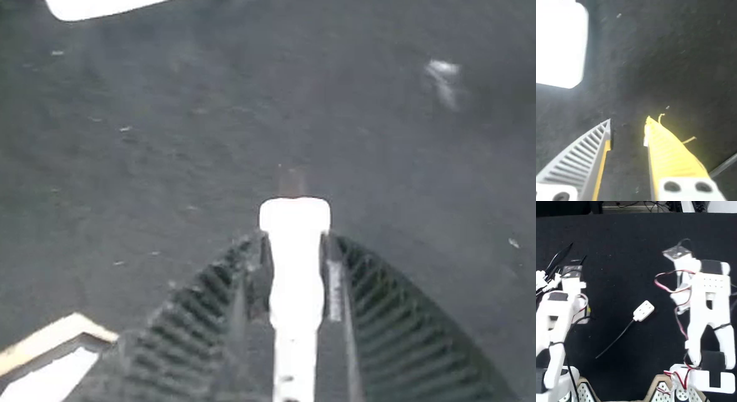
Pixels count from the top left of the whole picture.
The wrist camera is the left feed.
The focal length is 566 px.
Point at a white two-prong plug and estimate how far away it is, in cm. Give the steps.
Position in the image: (293, 226)
Edges: (269, 305), (325, 305)
Size in pixels = 325 - 269 = 56 px
True size ≈ 1.2 cm
Distance = focal length × true size / size in pixels = 566 × 1.2 / 56 = 12.1 cm
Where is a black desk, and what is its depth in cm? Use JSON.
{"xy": [532, 109], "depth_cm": 19.3}
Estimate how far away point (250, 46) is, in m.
0.187
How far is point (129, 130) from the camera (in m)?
0.202
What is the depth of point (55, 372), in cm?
25.1
